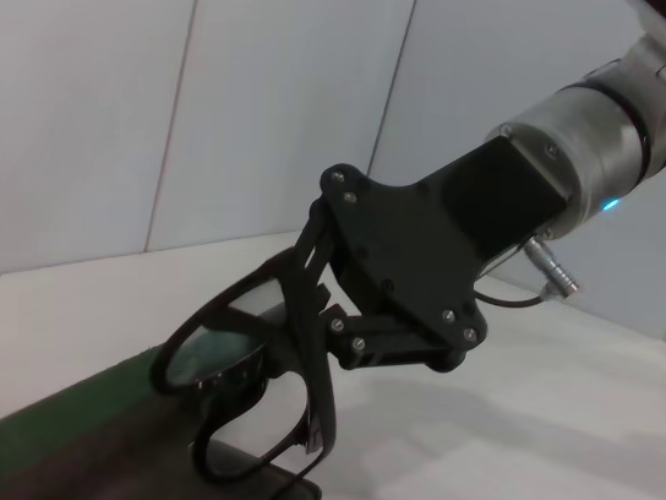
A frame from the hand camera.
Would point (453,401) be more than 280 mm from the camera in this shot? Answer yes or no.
yes
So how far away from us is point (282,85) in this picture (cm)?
72.0 cm
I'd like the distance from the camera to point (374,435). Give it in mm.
430 mm
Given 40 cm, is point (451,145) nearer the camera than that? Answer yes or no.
no
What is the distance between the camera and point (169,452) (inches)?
12.0 in
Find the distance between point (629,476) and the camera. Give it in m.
0.469 m
